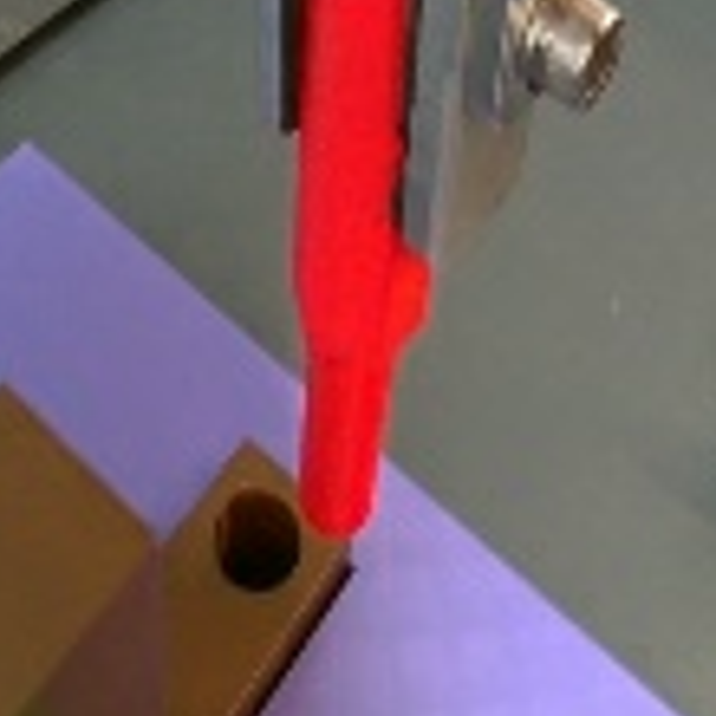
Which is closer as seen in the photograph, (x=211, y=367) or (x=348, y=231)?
(x=348, y=231)

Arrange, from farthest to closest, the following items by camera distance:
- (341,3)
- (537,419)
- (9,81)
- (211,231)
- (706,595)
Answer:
(9,81) > (211,231) > (537,419) > (706,595) > (341,3)

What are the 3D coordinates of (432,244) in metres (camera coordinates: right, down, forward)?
(0.010, -0.012, 0.140)

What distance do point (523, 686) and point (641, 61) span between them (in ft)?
0.89

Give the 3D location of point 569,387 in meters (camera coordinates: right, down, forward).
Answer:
(0.069, 0.007, 0.335)

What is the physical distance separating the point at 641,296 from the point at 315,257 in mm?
229

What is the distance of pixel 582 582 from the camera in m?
0.30

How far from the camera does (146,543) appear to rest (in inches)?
5.24

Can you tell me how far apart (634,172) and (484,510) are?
14.1 centimetres

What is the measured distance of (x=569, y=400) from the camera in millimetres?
332

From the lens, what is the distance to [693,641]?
0.29m

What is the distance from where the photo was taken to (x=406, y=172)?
13.7 cm

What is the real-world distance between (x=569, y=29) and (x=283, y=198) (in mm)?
249

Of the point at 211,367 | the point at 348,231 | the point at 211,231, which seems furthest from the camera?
the point at 211,231

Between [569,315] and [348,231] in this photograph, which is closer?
[348,231]

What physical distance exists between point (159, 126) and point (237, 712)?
0.21 meters

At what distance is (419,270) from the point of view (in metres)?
0.16

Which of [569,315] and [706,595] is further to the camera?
[569,315]

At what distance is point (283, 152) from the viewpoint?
0.37 m

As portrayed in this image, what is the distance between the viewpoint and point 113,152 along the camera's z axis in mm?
362

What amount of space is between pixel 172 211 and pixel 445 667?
17.9 cm

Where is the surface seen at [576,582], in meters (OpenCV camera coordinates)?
(0.063, 0.049, 0.298)

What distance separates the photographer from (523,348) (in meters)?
0.34
